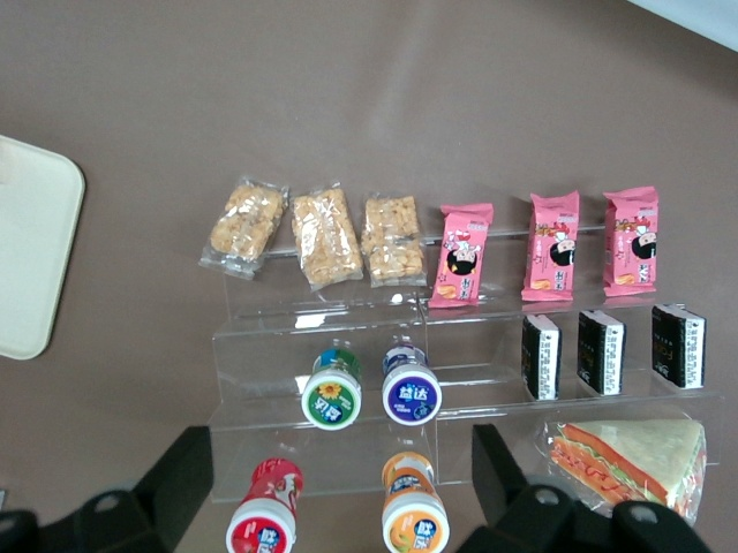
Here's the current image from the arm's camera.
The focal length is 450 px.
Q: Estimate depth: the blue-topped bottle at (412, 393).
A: The camera is 0.410 m from the blue-topped bottle at (412, 393).
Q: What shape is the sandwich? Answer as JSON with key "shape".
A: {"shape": "triangular"}
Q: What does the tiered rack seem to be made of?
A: It seems to be made of clear plastic.
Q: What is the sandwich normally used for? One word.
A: Eating
